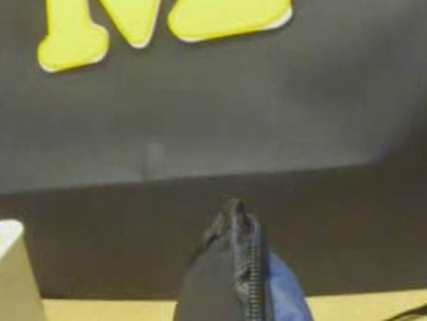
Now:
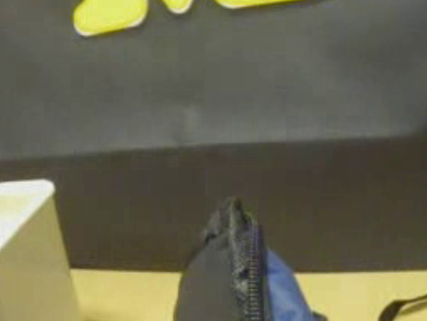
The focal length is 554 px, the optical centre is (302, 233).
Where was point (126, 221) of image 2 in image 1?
[97, 254]
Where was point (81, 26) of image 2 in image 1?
[45, 62]
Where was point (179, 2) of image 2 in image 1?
[138, 36]
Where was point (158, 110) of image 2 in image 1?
[124, 143]
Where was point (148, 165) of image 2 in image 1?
[117, 197]
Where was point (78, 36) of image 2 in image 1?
[42, 72]
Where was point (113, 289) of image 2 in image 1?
[88, 319]
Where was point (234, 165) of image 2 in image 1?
[199, 196]
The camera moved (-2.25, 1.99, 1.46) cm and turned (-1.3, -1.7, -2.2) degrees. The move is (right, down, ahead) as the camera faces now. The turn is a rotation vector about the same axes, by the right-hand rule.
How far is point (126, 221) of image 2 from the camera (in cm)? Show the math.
In image 1: (97, 254)
Lens distortion: too large to triangulate
Estimated depth ≈ 71.7 cm
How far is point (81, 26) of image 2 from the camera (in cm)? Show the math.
In image 1: (45, 62)
Lens distortion: too large to triangulate
Estimated depth ≈ 65.7 cm
